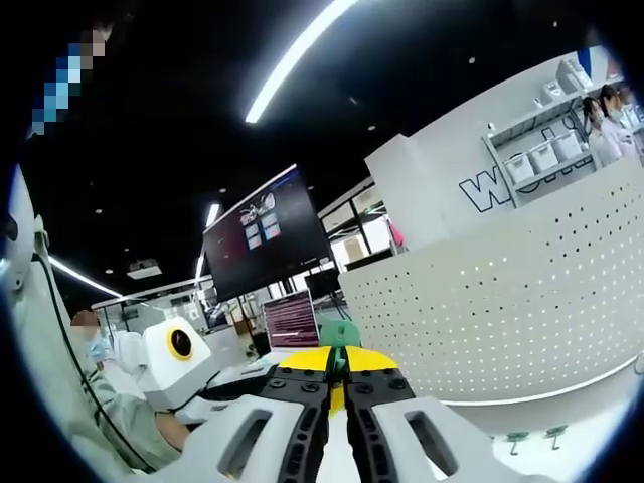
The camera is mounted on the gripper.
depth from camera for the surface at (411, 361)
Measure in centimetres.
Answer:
39.8
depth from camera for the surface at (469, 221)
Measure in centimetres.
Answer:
231.4
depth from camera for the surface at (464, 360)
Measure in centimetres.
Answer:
30.6
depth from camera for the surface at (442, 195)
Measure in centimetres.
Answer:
250.4
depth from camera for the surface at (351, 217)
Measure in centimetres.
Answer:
439.4
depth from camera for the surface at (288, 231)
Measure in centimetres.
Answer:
69.4
